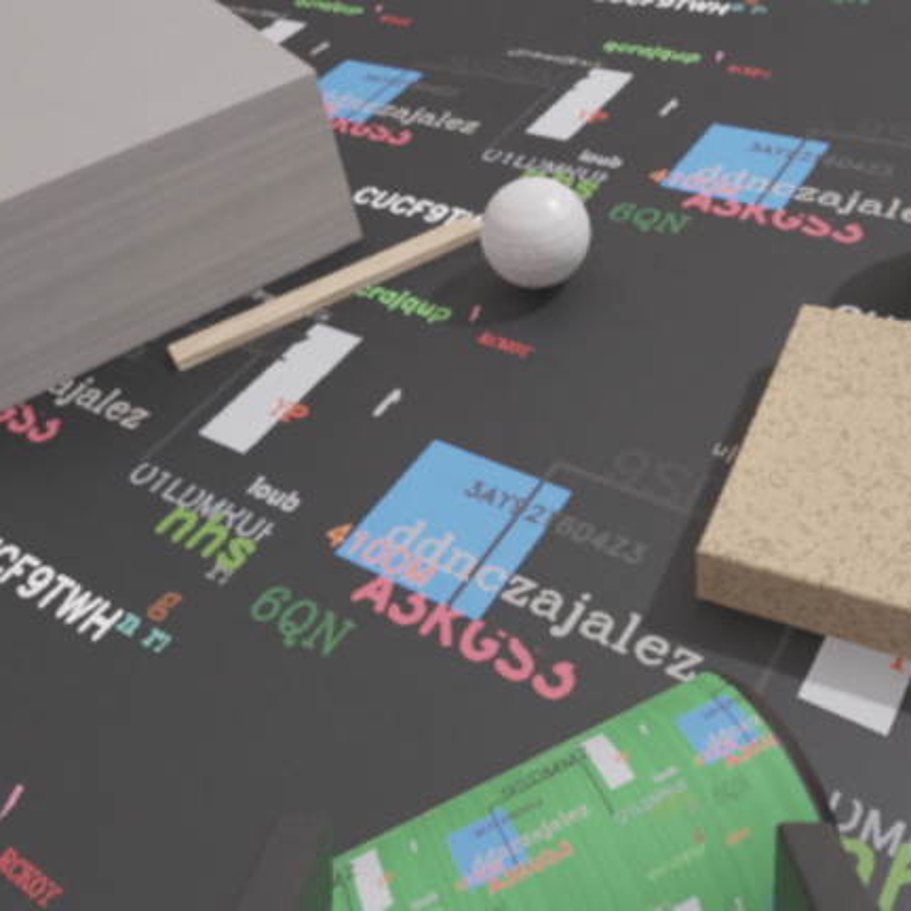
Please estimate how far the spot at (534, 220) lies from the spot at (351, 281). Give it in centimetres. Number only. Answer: 9
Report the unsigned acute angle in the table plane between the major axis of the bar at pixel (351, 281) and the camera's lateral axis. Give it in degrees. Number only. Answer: 28
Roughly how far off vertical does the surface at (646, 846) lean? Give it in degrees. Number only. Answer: 68
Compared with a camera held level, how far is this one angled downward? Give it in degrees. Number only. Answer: 45
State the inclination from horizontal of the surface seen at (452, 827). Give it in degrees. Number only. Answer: 28
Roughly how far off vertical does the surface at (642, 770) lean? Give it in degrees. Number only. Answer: 83
